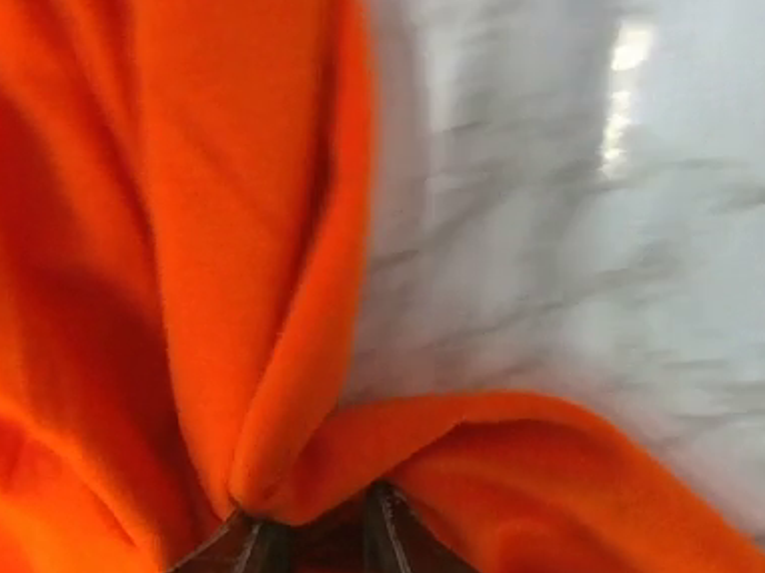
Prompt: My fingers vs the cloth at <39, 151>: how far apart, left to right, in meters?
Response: 0.047 to the left

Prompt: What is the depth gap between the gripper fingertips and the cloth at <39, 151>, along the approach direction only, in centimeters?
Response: 3.2

